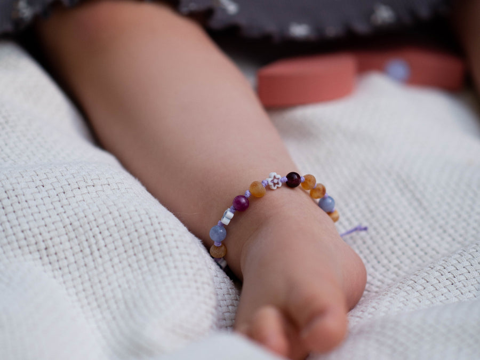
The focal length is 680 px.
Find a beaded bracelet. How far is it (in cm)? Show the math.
Pixel: (260, 193)
Edge pixels: (210, 231), (322, 184)
Size in pixels = sqrt((322 - 210)^2 + (231 - 184)^2) = 121 px
Real size: about 4.4 cm
Depth = focal length * real size / size in pixels = 680 * 4.4 / 121 = 24.7 cm
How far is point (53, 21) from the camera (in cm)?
31.9
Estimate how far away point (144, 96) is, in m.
0.283
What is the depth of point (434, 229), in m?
0.272
